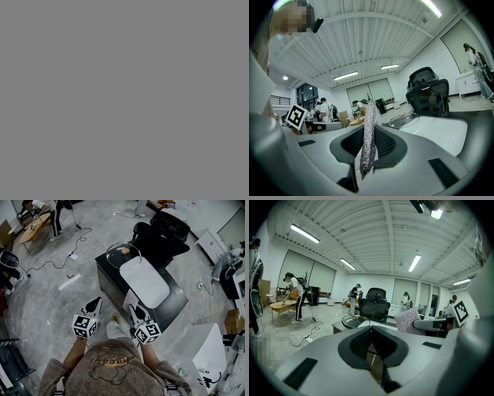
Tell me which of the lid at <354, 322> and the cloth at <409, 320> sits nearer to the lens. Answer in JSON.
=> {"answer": "cloth"}
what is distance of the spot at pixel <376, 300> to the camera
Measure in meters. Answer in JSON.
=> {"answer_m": 0.82}
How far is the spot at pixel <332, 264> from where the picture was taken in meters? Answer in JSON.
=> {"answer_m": 3.36}
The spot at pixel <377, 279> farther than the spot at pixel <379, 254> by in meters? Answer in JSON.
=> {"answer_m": 1.85}
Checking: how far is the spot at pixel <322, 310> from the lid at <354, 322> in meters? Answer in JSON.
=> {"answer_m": 2.86}
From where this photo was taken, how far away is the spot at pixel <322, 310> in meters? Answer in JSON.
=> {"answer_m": 2.29}
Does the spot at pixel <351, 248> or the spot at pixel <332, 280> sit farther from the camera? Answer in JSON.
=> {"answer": "spot at pixel <332, 280>"}
